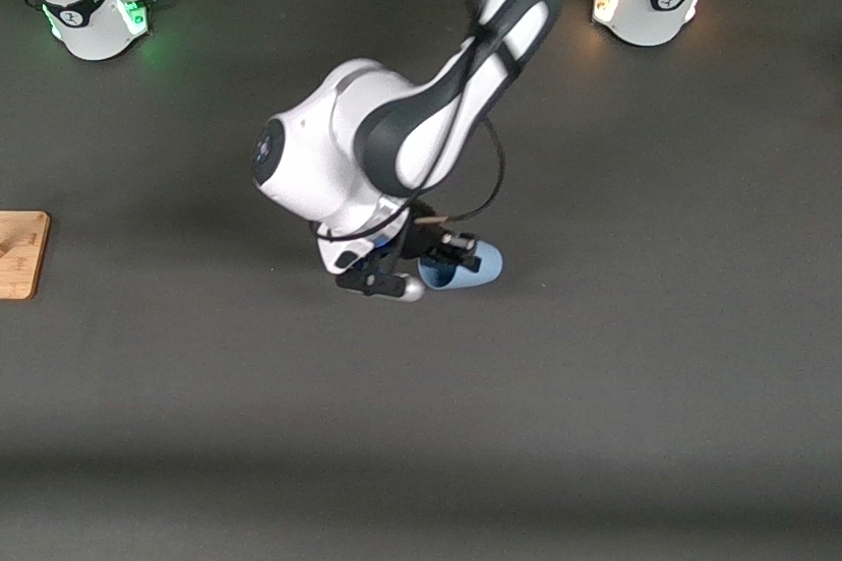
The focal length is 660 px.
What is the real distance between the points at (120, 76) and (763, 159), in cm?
116.3
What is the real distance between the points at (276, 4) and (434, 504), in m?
0.943
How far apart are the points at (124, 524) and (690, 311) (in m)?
0.925
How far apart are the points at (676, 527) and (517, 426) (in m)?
0.255
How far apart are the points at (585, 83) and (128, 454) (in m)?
0.996
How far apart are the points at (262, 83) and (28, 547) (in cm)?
84.5
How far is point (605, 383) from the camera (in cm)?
101.6
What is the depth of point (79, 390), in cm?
103.9
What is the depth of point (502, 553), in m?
0.942
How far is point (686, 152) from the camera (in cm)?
115.0
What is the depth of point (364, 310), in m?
1.075
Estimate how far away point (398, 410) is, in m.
1.020
